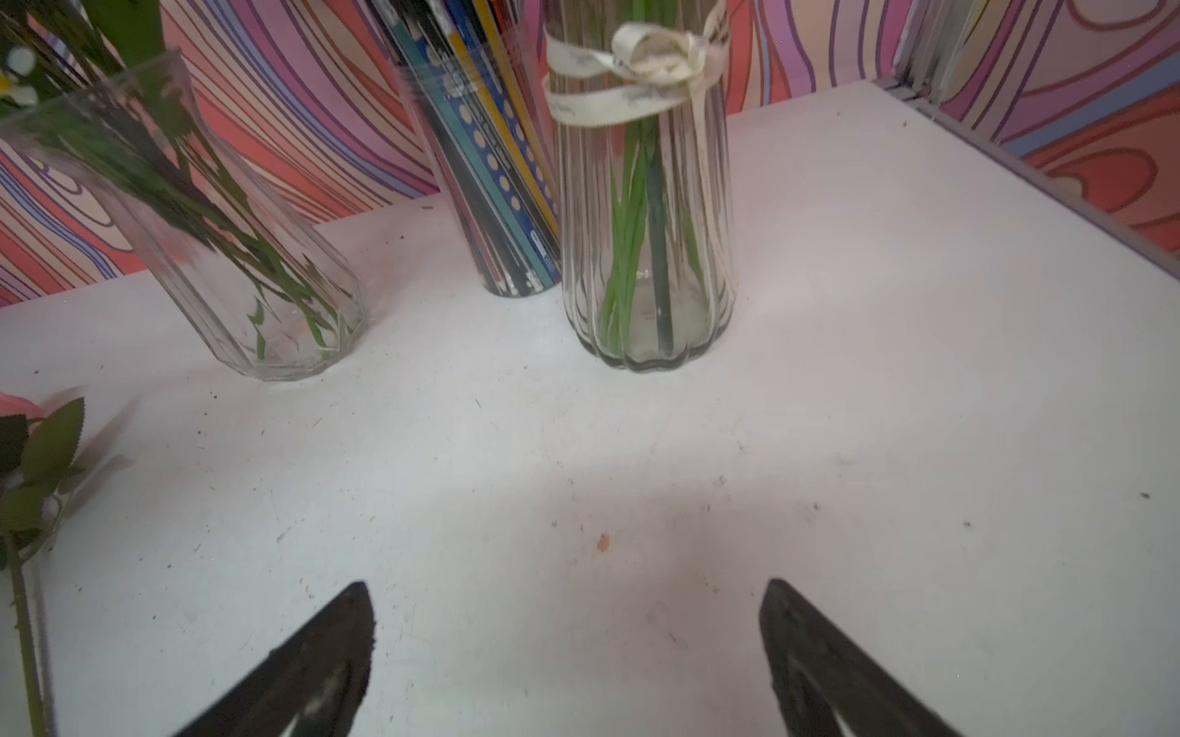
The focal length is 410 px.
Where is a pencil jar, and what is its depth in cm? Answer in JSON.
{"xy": [464, 65], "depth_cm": 21.4}
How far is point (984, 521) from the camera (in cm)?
17.2
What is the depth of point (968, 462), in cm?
18.6
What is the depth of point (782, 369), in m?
0.236
